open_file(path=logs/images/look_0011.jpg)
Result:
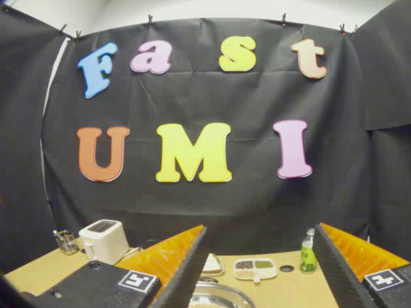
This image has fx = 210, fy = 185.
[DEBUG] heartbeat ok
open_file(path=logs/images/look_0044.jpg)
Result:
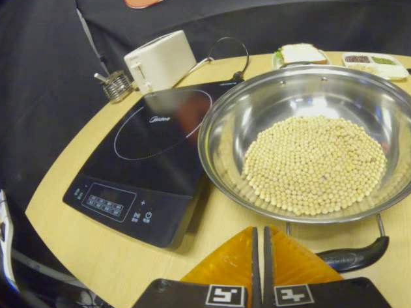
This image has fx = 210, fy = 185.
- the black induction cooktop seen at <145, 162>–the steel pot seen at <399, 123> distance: 0.348 m
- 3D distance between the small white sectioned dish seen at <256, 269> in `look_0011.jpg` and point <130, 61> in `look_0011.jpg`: 1.291 m
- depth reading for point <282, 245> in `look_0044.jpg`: 0.108 m
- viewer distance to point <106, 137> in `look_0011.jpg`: 1.002 m
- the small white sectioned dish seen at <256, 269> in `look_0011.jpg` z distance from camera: 0.658 m
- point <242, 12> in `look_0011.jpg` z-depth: 1.099 m
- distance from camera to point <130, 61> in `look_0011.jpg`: 1.044 m
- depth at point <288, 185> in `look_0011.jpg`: 0.926 m
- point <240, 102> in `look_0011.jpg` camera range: 1.010 m
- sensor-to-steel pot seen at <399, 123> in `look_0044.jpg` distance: 0.173 m
